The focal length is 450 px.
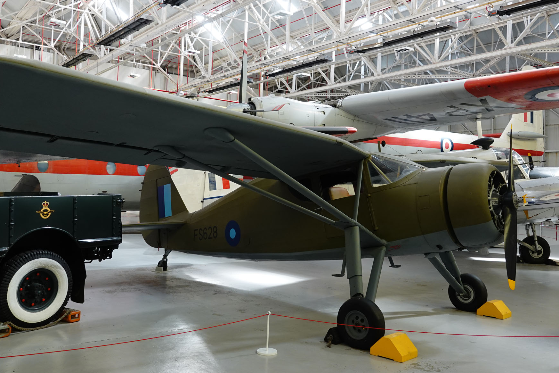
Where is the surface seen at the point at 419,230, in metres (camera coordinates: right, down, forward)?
(1.56, 0.49, 5.08)

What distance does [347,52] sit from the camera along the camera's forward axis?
51.5 feet

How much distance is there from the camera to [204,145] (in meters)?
4.80

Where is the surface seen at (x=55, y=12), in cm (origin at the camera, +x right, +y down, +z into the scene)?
(-933, -727, 1882)

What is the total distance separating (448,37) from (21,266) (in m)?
15.8

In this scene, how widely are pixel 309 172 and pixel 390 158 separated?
1.05 meters

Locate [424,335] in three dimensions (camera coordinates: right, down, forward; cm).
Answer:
(164, 168, 517)

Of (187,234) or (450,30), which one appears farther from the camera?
(450,30)

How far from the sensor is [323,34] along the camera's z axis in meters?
21.4

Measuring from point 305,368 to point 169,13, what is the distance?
18.3 meters

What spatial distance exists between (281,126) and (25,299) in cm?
349

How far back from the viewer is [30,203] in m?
5.22

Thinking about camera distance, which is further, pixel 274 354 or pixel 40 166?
pixel 40 166

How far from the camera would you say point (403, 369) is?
4158 mm

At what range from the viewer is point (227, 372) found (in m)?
4.01

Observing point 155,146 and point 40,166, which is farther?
point 40,166

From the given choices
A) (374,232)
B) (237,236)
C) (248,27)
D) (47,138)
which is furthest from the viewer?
(248,27)

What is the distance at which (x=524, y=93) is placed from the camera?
829cm

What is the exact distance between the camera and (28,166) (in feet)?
41.5

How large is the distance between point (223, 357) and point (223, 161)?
7.23 ft

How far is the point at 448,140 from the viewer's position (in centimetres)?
1590

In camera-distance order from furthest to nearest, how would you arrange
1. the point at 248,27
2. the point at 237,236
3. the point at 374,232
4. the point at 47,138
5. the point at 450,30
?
the point at 248,27 → the point at 450,30 → the point at 237,236 → the point at 374,232 → the point at 47,138

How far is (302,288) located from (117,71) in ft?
74.3
